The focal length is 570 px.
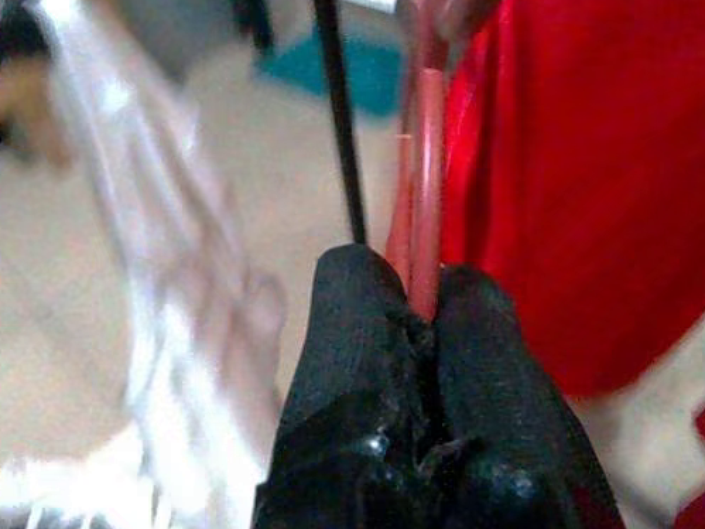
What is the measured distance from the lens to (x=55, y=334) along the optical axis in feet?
3.23

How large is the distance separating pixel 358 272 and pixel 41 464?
92.6 centimetres

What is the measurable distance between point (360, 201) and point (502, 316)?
0.56 m

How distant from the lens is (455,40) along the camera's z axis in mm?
86

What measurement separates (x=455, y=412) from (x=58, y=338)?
1.05 metres

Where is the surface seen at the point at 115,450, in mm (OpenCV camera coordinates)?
(-338, 263, 833)

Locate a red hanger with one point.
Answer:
[424,153]

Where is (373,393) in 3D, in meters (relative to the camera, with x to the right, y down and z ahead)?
(0.002, 0.014, 0.061)

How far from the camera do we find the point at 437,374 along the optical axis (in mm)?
72

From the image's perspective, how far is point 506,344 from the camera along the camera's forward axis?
0.228ft

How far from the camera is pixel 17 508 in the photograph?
2.625ft

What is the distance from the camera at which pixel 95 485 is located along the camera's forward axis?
803mm

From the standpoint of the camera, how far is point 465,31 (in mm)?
85

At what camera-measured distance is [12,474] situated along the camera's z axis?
0.83 m

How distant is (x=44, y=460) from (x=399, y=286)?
36.60 inches
